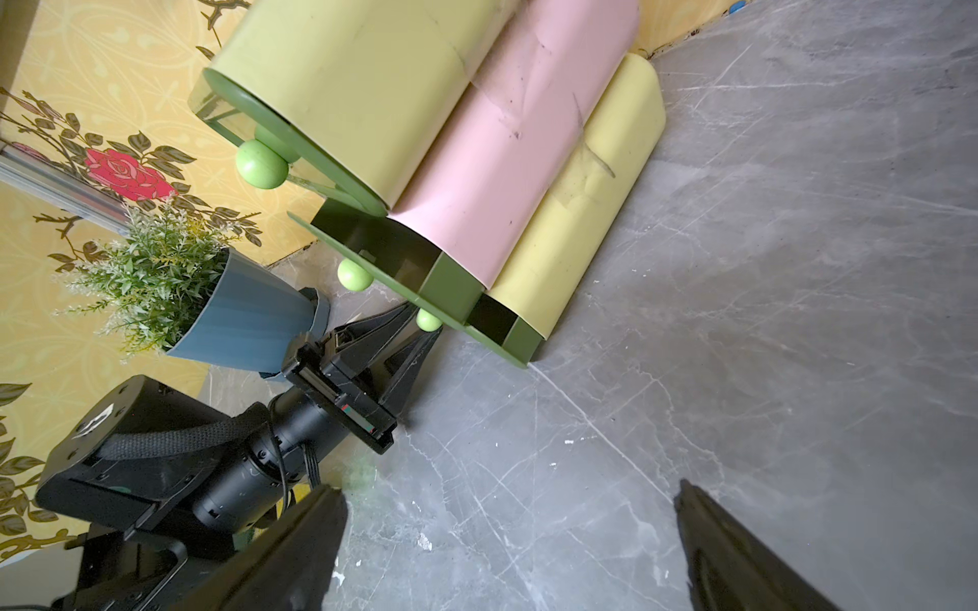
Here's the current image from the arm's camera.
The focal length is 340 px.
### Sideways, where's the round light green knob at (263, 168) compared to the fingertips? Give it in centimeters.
left by 11.9 cm

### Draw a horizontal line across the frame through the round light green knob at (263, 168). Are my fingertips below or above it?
below

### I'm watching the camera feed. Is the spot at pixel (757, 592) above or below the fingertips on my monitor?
below

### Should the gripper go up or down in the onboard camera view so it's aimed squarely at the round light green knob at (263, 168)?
up

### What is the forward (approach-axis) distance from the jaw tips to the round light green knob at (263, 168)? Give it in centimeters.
around 11.8 cm

